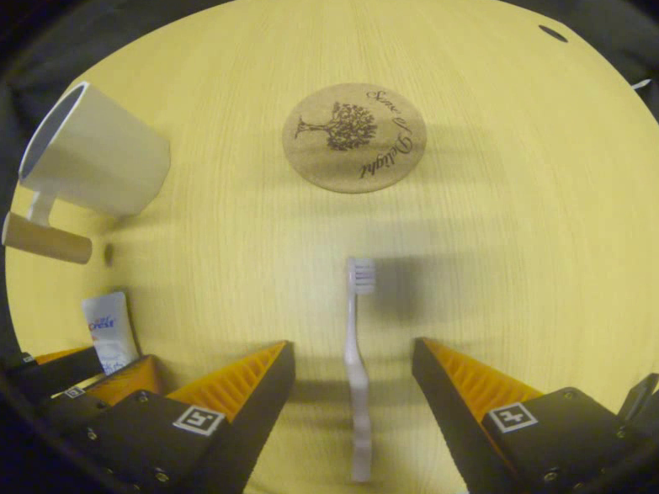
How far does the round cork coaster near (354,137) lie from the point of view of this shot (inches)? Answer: 6.1 in
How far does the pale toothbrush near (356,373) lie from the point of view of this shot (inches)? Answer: 5.4 in
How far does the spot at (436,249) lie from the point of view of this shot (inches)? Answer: 5.6 in
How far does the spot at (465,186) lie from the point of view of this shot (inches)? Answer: 5.7 in
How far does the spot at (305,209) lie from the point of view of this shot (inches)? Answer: 6.0 in
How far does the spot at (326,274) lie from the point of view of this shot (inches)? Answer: 5.8 in
